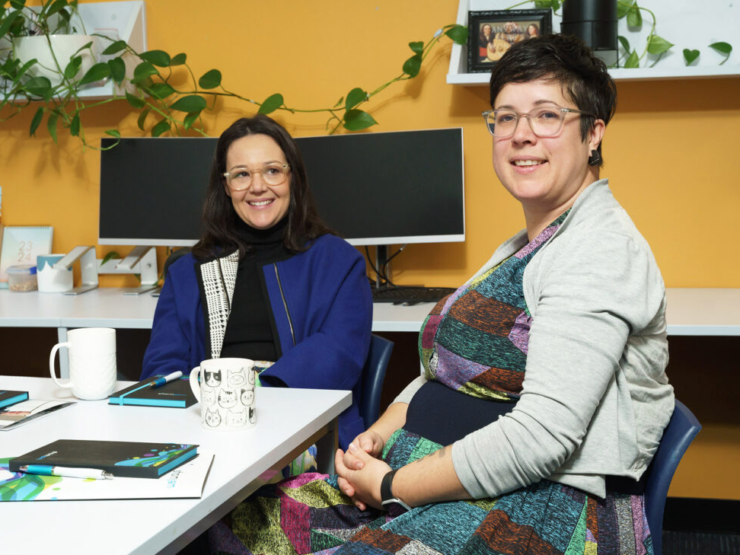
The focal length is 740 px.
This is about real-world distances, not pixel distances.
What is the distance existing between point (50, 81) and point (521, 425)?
234cm

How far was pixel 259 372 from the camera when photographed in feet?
5.44

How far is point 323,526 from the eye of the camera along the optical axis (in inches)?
44.8

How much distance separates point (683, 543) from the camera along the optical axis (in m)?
2.34

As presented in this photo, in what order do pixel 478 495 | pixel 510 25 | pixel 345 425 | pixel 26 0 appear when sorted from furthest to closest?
pixel 26 0, pixel 510 25, pixel 345 425, pixel 478 495

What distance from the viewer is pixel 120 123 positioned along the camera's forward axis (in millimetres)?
2874

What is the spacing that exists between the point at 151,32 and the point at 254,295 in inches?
58.5

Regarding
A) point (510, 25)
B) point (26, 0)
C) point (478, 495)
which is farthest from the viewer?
point (26, 0)

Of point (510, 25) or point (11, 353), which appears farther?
point (11, 353)

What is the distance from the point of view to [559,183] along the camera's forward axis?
1184 millimetres

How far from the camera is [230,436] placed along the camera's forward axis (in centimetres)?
105

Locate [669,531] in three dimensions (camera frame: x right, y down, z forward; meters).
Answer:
(1.00, 0.85, 2.44)

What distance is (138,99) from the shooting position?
270 cm

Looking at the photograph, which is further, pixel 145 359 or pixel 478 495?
pixel 145 359

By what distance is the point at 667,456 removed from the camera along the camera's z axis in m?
1.05

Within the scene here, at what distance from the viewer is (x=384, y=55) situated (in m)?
2.62

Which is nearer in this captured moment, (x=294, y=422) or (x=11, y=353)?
(x=294, y=422)

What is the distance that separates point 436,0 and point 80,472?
7.03 feet

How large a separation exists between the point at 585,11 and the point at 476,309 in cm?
144

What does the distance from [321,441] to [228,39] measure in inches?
74.9

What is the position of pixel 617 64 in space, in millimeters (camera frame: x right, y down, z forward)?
(790, -679, 2338)

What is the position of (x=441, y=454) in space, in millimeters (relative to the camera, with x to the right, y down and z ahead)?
(102, 254, 1051)

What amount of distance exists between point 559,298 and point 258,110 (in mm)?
1958
